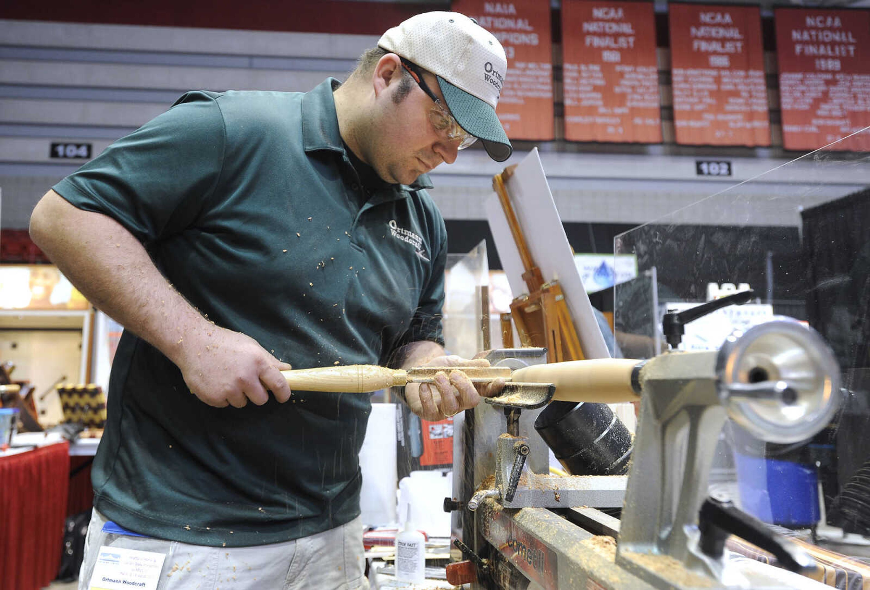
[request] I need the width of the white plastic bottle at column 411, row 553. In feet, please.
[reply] That'd be about 0.2 ft.
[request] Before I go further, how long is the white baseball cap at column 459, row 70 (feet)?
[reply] Roughly 0.9 ft.
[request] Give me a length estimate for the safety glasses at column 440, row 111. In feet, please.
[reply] Somewhere around 0.6 ft.
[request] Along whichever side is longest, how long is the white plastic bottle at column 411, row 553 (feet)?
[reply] Roughly 0.5 ft.
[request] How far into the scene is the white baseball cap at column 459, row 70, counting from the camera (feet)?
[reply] 4.4 ft.
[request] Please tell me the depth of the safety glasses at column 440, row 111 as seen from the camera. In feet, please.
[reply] 4.5 ft, roughly.
